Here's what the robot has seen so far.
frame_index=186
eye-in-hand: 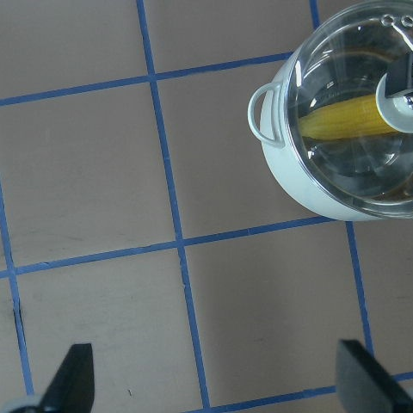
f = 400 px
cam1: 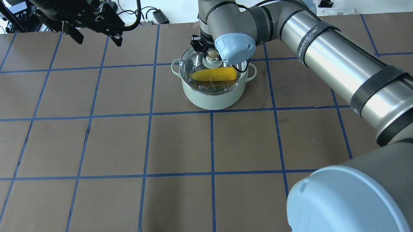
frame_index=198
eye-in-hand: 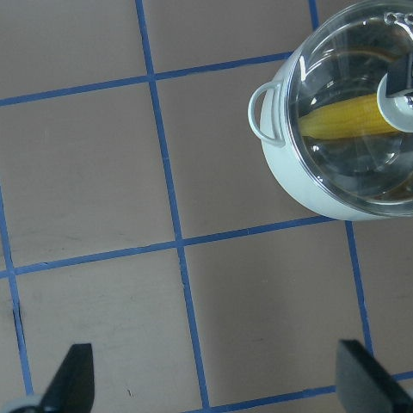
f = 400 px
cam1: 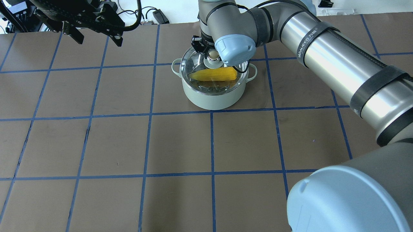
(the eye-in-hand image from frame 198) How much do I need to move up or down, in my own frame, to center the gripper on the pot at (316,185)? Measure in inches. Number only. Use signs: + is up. 2.1
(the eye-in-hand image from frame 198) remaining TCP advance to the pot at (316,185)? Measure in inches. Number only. 11.0
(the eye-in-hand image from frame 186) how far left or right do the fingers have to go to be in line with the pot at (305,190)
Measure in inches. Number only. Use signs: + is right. 5.3
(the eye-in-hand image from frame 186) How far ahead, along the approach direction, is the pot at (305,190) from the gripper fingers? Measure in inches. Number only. 12.4
